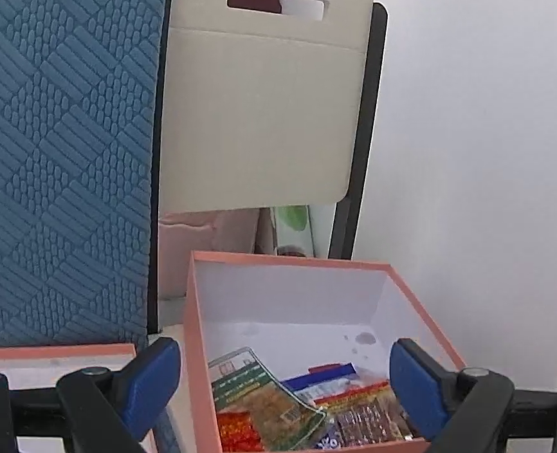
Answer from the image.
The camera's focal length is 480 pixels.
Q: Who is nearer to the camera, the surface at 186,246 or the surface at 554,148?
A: The surface at 554,148
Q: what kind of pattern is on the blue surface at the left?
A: quilted blocks of diagonal lines
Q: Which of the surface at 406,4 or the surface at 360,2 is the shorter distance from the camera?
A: The surface at 360,2
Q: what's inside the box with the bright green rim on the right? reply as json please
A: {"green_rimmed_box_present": false, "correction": "the box's rim is pink, not green", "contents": "colorful packets"}
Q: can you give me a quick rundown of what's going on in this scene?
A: a gripper with two blue-padded fingers is pointed at a pink-rimmed box holding some colorful packets. behind it there's a cream panel with a cut-out handle hole, and a blue textured surface stands on the left. the right side is mostly a plain pale wall.
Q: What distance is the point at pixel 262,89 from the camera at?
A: Approximately 620 millimeters
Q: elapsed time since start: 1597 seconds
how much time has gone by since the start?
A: 1597 seconds have gone by since the start.
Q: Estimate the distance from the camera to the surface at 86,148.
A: Approximately 508 millimeters
